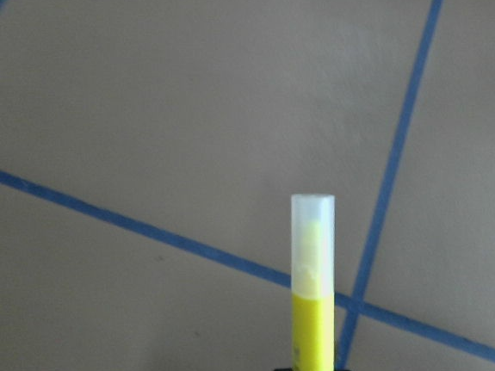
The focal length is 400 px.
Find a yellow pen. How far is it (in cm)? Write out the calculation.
Location: (312, 210)
Endpoints: (292, 290), (333, 290)
Size in the image = 333 - 292 = 41 px
Real size ≈ 1.3 cm
Depth = focal length · real size / size in the image = 400 · 1.3 / 41 = 12.7 cm
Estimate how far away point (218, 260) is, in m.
0.367
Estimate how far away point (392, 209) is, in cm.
37.9
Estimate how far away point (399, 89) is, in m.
0.415
